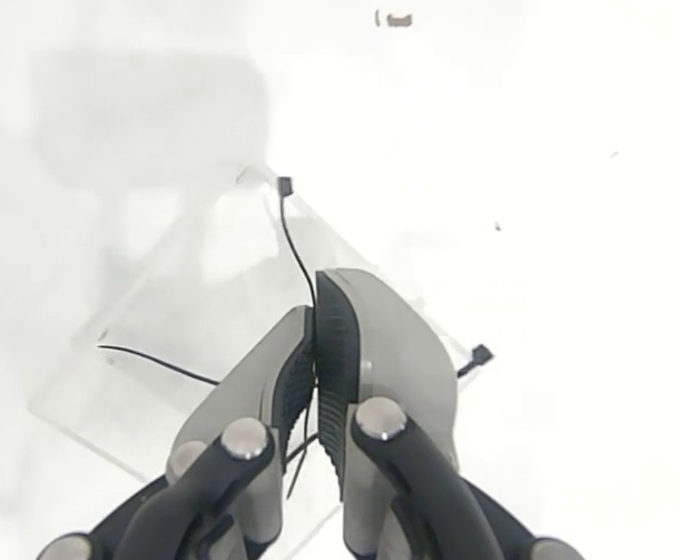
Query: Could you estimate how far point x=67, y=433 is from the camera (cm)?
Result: ~17.7cm.
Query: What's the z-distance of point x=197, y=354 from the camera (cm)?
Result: ~17.8cm.
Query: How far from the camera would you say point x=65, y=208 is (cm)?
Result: ~15.9cm.
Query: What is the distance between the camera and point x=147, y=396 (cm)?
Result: ~17.9cm.
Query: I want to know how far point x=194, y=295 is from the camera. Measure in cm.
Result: ~17.3cm.
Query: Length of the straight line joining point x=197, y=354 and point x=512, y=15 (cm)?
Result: ~15.8cm.
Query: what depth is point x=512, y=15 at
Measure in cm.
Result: ~16.9cm.
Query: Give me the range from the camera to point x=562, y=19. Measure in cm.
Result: ~17.2cm.
